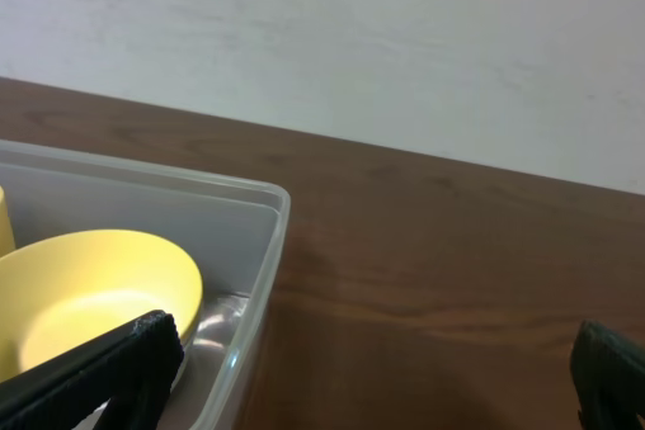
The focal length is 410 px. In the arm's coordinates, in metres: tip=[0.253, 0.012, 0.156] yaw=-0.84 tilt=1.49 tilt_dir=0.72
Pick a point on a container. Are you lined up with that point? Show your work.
Container: at (75, 190)
Where the gripper would land if lowered straight down: below the image
Offset right in the image: about -0.191 m
Offset up in the image: about 0.174 m
Image right, in the arm's axes = (cos(yaw), sin(yaw)) = (cos(-0.84), sin(-0.84)) = (0.667, -0.745)
Image up, in the arm's axes = (-sin(yaw), cos(yaw)) = (0.745, 0.667)
Move = offset right * image right + offset up * image up = -0.191 * (0.667, -0.745) + 0.174 * (0.745, 0.667) = (0.002, 0.258) m
Target = tip + move = (0.253, 0.012) + (0.002, 0.258) = (0.255, 0.270) m
Length of the move = sqrt(0.002^2 + 0.258^2) = 0.258 m
Lined up (within 0.02 m)? 0.258 >= 0.02, so no
